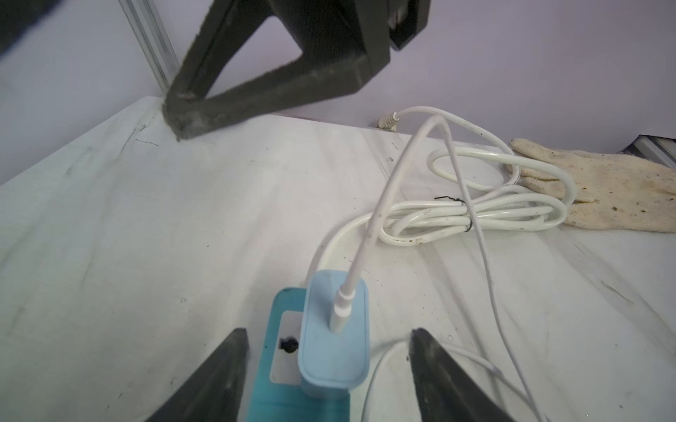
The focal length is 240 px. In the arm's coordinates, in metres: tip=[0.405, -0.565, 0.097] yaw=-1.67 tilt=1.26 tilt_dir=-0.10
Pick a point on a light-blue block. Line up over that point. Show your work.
Light-blue block: at (331, 361)
Spot straight below the gripper: (334, 341)
Error right in the image ≈ -0.001 m
Error up in the image ≈ -0.007 m
Image right, in the arm's axes = (cos(yaw), sin(yaw)) = (cos(-1.67), sin(-1.67)) = (-0.099, -0.995)
Image up, in the arm's axes = (-sin(yaw), cos(yaw)) = (0.995, -0.099)
Move = error right * image right + error up * image up = -0.001 * (-0.099, -0.995) + (-0.007) * (0.995, -0.099) = (-0.007, 0.002) m
New position = tip + move = (0.405, -0.565) + (-0.007, 0.002) = (0.398, -0.563) m
Length of the move = sqrt((-0.007)^2 + 0.002^2) = 0.007 m
Lined up to begin with (within 0.02 m)? 0.007 < 0.02, so yes
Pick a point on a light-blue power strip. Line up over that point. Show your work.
Light-blue power strip: at (263, 398)
Spot straight below the gripper: (334, 341)
Error right in the image ≈ -0.036 m
Error up in the image ≈ -0.011 m
Image right, in the arm's axes = (cos(yaw), sin(yaw)) = (cos(-1.67), sin(-1.67)) = (-0.099, -0.995)
Image up, in the arm's axes = (-sin(yaw), cos(yaw)) = (0.995, -0.099)
Move = error right * image right + error up * image up = -0.036 * (-0.099, -0.995) + (-0.011) * (0.995, -0.099) = (-0.007, 0.037) m
New position = tip + move = (0.405, -0.565) + (-0.007, 0.037) = (0.398, -0.528) m
Length of the move = sqrt((-0.007)^2 + 0.037^2) = 0.038 m
Lined up to begin with (within 0.02 m)? 0.038 >= 0.02, so no
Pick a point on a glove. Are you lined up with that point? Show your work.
Glove: at (603, 190)
Spot straight below the gripper: (334, 341)
Error right in the image ≈ 0.297 m
Error up in the image ≈ 0.164 m
Image right, in the arm's axes = (cos(yaw), sin(yaw)) = (cos(-1.67), sin(-1.67)) = (-0.099, -0.995)
Image up, in the arm's axes = (-sin(yaw), cos(yaw)) = (0.995, -0.099)
Move = error right * image right + error up * image up = 0.297 * (-0.099, -0.995) + 0.164 * (0.995, -0.099) = (0.134, -0.312) m
New position = tip + move = (0.405, -0.565) + (0.134, -0.312) = (0.539, -0.877) m
Length of the move = sqrt(0.134^2 + (-0.312)^2) = 0.340 m
Lined up (within 0.02 m)? 0.340 >= 0.02, so no
